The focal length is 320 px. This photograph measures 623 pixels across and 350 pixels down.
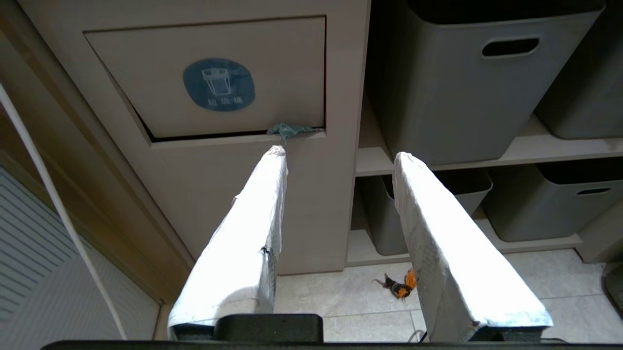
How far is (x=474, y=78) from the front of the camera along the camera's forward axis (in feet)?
1.558

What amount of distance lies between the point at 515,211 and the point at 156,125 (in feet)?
3.012

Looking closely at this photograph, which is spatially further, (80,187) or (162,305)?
(162,305)

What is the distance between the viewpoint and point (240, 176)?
61.0 centimetres

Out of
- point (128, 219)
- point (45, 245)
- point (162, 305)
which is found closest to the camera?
point (45, 245)

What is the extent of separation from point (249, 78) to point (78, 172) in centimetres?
31.7

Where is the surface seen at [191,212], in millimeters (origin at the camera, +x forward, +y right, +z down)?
(686, -258, 69)

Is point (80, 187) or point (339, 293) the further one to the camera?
point (339, 293)

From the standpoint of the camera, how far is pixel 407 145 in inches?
23.31

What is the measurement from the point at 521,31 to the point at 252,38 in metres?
0.355

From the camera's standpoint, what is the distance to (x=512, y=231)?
36.58 inches

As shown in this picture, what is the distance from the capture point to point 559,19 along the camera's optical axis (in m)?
0.413

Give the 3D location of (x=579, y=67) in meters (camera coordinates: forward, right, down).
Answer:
(0.596, 0.507, -0.212)

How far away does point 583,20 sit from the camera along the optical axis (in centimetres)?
42.0

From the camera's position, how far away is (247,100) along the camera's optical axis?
49.8 cm

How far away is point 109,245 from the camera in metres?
0.614

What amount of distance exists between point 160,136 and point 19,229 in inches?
9.14

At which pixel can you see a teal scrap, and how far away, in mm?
(291, 130), 529 mm
